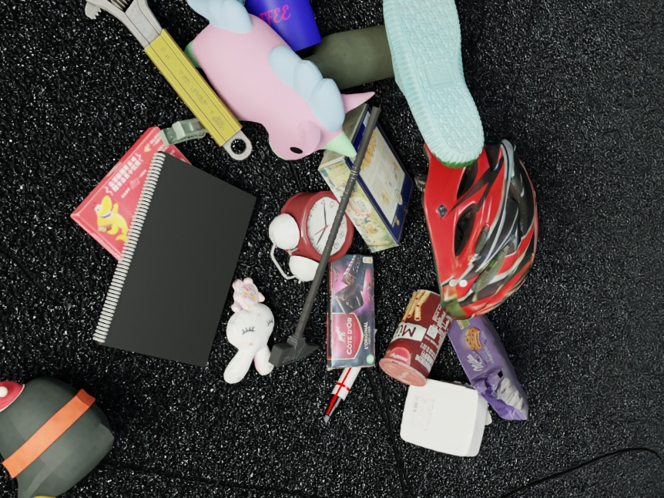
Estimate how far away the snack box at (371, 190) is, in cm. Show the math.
Edge pixels: (363, 104), (372, 252)
True span ≈ 19.5 cm
Span in pixels = √((372 - 363)² + (252 - 104)²) = 148 px
Focal length ≈ 710 px
Distance from the camera = focal length · true span / span in pixels = 710 · 19.5 / 148 = 93.5 cm
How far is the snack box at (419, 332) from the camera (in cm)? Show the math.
Edge pixels: (438, 295), (397, 380)
True span ≈ 13.5 cm
Span in pixels = √((438 - 397)² + (380 - 295)²) = 94 px
Distance from the camera = focal length · true span / span in pixels = 710 · 13.5 / 94 = 102.0 cm
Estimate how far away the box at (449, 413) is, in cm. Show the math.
Edge pixels: (404, 405), (486, 424)
True span ≈ 12.4 cm
Span in pixels = √((486 - 404)² + (424 - 405)²) = 84 px
Distance from the camera = focal length · true span / span in pixels = 710 · 12.4 / 84 = 104.8 cm
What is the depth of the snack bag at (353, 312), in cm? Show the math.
Edge pixels: (350, 254), (350, 366)
True span ≈ 15.0 cm
Span in pixels = 366 - 254 = 112 px
Distance from the camera = focal length · true span / span in pixels = 710 · 15.0 / 112 = 95.1 cm
